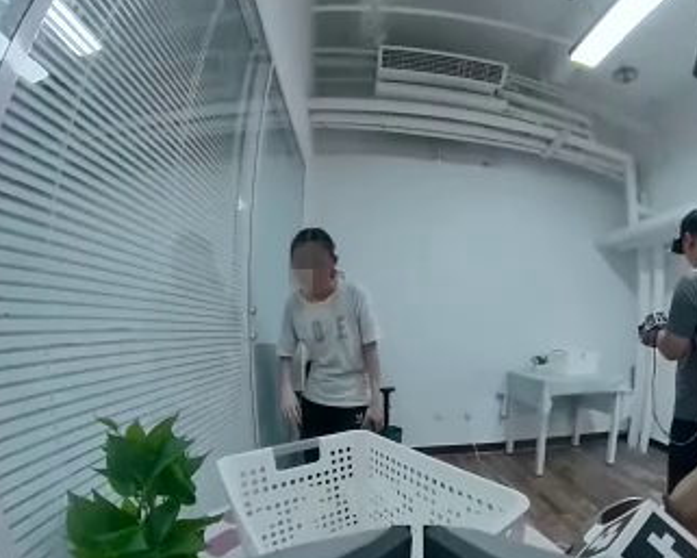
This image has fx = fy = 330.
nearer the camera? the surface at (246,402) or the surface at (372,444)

The nearer one is the surface at (372,444).

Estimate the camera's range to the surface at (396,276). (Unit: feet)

I'd say 9.2 ft.

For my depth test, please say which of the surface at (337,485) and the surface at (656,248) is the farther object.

I'd go with the surface at (656,248).

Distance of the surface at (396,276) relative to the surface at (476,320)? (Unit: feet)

~2.6 ft

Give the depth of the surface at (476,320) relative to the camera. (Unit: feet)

8.9 ft or so.

